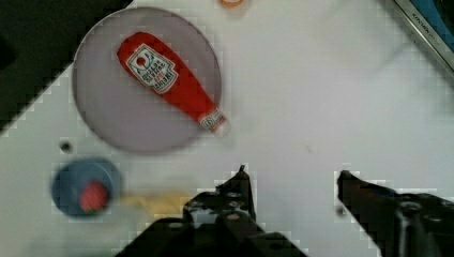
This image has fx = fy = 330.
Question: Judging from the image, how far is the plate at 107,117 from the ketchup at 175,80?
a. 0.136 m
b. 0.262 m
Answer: a

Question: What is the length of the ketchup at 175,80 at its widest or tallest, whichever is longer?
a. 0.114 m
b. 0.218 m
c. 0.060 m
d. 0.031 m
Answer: b

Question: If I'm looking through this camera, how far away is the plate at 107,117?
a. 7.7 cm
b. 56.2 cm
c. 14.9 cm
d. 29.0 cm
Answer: b

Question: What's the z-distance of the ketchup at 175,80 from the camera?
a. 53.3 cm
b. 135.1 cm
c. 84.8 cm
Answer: a

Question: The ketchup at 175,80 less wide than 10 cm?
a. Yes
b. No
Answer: a

